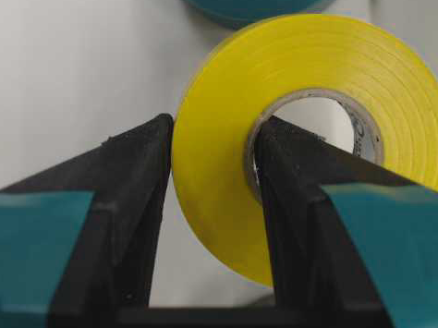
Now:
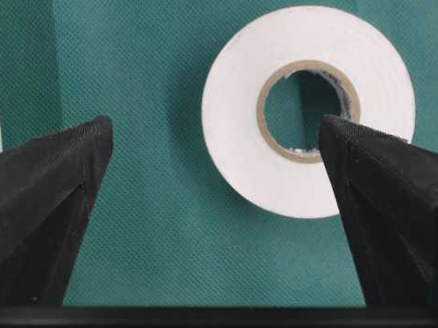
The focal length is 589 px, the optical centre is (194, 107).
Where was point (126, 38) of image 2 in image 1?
out of view
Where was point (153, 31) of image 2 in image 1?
out of view
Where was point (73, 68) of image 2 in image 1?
out of view
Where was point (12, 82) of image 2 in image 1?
out of view
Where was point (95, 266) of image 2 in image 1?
out of view
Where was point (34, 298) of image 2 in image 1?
on the gripper
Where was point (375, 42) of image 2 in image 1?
out of view
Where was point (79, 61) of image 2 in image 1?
out of view
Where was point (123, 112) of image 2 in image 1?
out of view
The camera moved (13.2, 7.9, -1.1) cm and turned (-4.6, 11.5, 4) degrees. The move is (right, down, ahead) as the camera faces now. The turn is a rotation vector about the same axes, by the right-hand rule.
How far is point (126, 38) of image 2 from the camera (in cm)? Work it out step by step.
Same point in image 1: out of view, so can't triangulate
Depth ≈ 22.5 cm
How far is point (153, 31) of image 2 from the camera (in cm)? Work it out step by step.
Same point in image 1: out of view, so can't triangulate
Depth ≈ 22.5 cm
